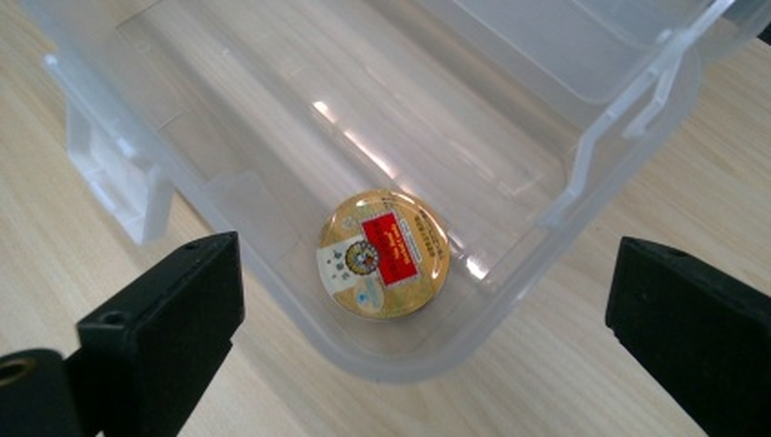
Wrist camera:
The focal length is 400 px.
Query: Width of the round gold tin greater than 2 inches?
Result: Yes.
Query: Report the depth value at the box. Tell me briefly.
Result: The depth of the box is 8.4 inches.
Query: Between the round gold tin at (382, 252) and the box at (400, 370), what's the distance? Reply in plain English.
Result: Straight-line distance, the round gold tin to the box: 2.6 inches.
